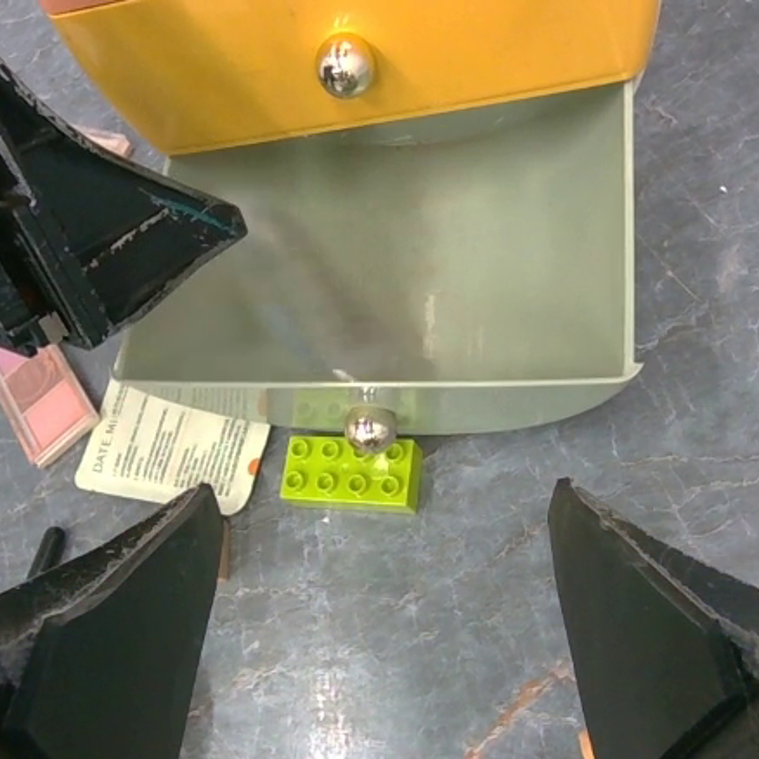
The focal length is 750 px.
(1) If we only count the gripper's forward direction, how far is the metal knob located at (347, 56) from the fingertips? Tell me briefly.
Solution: 0.196 m from the fingertips.
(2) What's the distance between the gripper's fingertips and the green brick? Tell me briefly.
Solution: Looks like 0.206 m.
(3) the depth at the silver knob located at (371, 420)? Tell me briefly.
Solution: 0.316 m from the camera.
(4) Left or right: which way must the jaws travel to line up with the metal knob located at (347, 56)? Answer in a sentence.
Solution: I'd say left.
